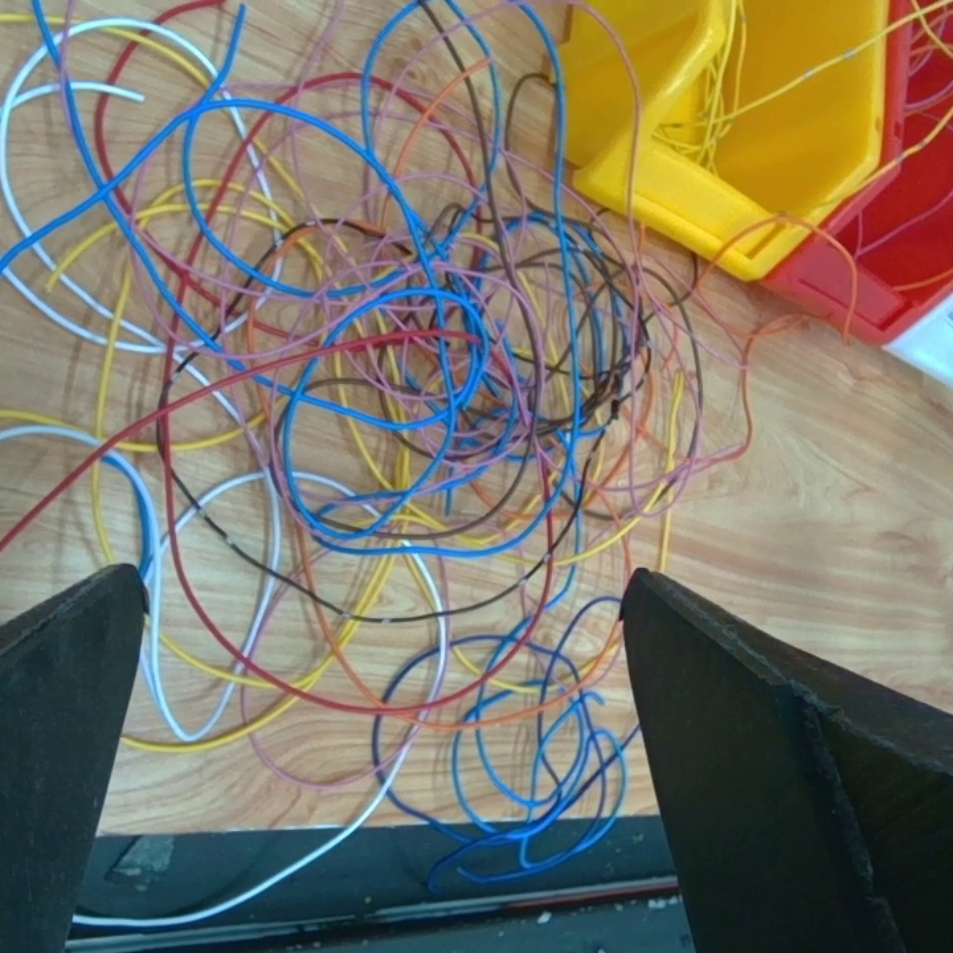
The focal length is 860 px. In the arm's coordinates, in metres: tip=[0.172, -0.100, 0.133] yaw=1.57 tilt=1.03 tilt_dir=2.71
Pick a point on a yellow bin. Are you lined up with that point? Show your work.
Yellow bin: pixel (801, 143)
Going straight down, the gripper lands at: (133, 552)
Offset right in the image ≈ 0.269 m
Offset up in the image ≈ 0.171 m
Image right, in the arm's axes = (cos(yaw), sin(yaw)) = (cos(1.57), sin(1.57)) = (0.001, 1.000)
Image up, in the arm's axes = (-sin(yaw), cos(yaw)) = (-1.000, 0.001)
Move = offset right * image right + offset up * image up = 0.269 * (0.001, 1.000) + 0.171 * (-1.000, 0.001) = (-0.171, 0.269) m
Target = tip + move = (0.172, -0.100) + (-0.171, 0.269) = (0.001, 0.169) m
Distance to move = sqrt((-0.171)^2 + 0.269^2) = 0.319 m
Lined up (within 0.02 m)? 0.319 >= 0.02, so no
